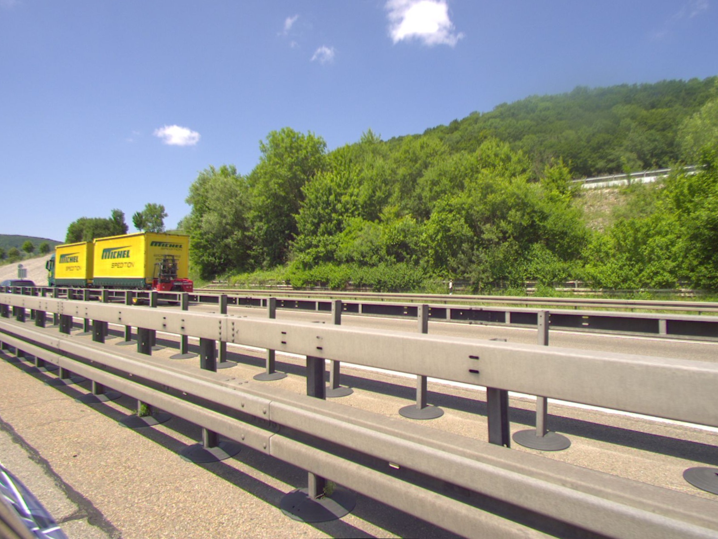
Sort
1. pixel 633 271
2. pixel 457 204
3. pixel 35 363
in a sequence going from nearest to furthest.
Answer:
pixel 35 363 → pixel 633 271 → pixel 457 204

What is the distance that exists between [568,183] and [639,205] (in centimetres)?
845

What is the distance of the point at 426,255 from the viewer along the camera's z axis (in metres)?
26.7

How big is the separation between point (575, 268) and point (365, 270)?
12.9m

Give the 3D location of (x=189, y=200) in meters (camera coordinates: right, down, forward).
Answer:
(-18.49, -7.34, 49.27)

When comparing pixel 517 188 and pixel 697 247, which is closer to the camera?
pixel 697 247

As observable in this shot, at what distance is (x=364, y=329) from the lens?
1332 centimetres

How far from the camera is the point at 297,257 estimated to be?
3443 centimetres

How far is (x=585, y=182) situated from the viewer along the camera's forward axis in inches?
1332

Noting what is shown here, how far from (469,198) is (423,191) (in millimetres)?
6242

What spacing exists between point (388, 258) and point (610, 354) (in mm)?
19536

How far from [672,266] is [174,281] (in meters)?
23.6

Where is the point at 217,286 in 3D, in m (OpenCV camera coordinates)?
(-12.80, 1.48, 41.05)

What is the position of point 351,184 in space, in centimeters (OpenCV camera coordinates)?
(-56, -641, 3469)

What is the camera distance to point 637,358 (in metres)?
8.17

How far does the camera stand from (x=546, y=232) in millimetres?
22576

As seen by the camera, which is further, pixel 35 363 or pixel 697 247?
pixel 697 247

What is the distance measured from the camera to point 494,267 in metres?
23.6

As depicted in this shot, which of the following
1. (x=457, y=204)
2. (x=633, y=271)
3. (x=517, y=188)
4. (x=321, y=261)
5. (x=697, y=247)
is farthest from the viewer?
(x=321, y=261)

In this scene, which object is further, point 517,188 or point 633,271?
point 517,188

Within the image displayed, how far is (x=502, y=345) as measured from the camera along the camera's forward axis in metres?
9.86

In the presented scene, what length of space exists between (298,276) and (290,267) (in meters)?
3.53

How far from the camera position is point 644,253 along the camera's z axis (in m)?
19.5
